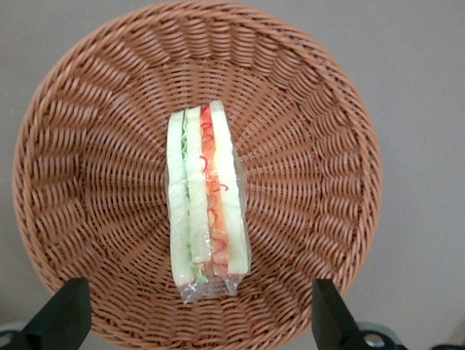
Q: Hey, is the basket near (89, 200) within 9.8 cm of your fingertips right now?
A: no
